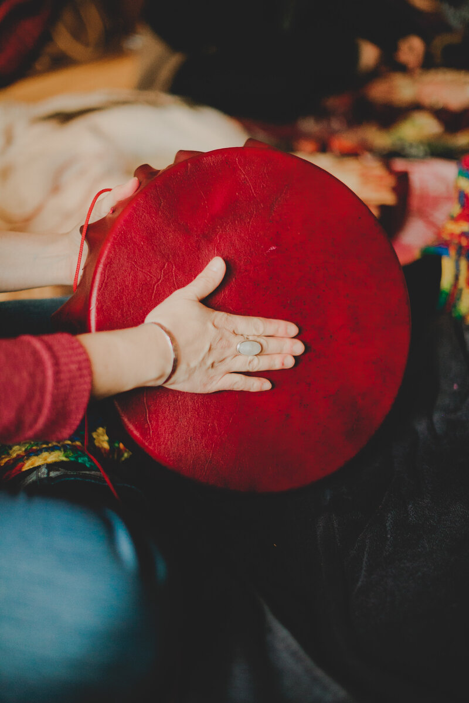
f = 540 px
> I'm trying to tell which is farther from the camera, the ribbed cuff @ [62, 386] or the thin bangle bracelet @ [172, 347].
Farther: the thin bangle bracelet
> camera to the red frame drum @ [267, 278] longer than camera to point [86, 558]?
yep
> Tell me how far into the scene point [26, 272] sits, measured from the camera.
Roughly 73.6 centimeters from the viewpoint.
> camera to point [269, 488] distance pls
I'd say 69.1 centimeters.
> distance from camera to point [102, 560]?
Close to 56.7 centimeters.
